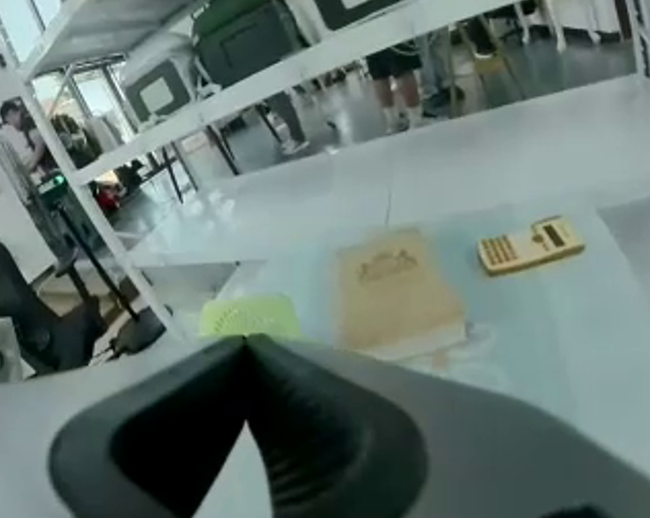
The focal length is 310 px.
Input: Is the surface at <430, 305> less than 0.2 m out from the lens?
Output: no
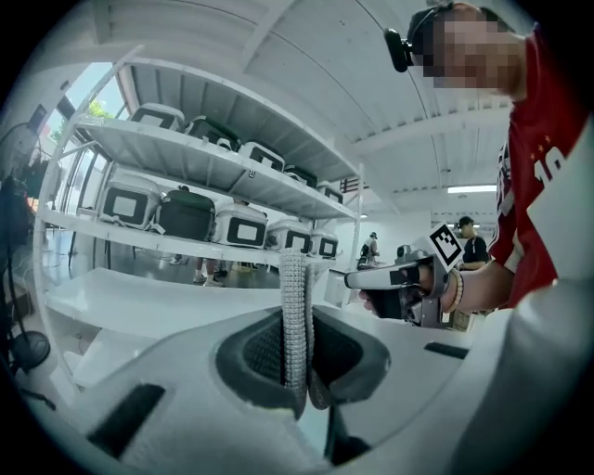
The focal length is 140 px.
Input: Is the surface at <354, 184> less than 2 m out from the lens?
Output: no
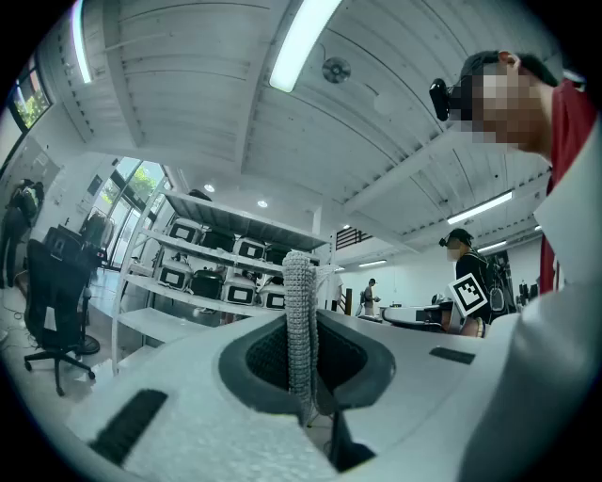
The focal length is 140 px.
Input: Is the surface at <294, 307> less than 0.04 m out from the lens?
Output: no
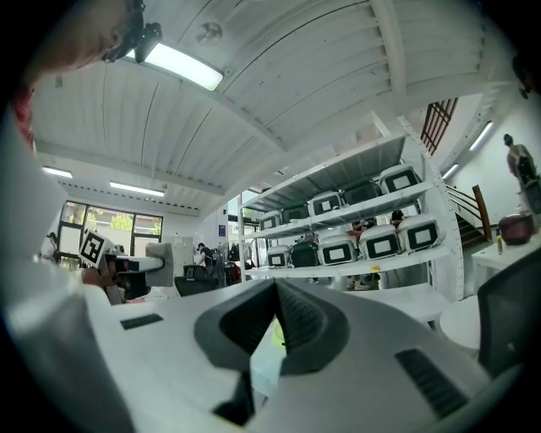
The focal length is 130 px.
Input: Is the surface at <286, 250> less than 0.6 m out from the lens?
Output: no
